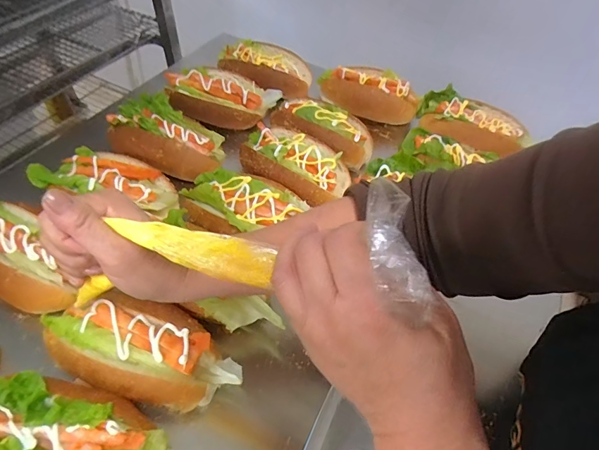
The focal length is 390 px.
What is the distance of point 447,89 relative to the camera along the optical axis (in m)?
0.634

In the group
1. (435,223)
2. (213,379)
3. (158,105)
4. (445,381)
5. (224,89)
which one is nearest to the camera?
(445,381)

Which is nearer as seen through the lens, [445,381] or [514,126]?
[445,381]

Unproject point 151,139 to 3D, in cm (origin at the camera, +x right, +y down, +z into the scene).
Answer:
(-18.9, -11.0, 50.3)

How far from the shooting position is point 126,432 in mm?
294

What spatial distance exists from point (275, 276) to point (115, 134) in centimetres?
42.3

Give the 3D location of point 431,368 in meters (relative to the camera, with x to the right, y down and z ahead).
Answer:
(0.061, 0.067, 0.182)

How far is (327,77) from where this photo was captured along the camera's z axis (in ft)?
2.150

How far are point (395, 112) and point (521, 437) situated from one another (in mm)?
522

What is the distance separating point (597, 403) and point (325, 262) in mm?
156

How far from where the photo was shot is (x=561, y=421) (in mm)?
216

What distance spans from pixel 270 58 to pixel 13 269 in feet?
1.595

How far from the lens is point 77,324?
0.351 metres

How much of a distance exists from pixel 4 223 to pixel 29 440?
22.7 cm

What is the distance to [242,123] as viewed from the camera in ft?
1.905

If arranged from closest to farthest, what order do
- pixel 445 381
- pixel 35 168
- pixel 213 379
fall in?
1. pixel 445 381
2. pixel 213 379
3. pixel 35 168

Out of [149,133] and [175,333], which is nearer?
[175,333]

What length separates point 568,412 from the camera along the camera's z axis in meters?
0.214

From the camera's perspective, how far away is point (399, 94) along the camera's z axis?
638mm

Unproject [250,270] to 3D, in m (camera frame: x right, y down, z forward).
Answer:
(-0.029, 0.027, 0.229)

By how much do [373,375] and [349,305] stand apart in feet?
0.121

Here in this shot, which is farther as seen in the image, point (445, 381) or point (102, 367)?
point (102, 367)

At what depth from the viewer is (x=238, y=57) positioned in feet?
2.165
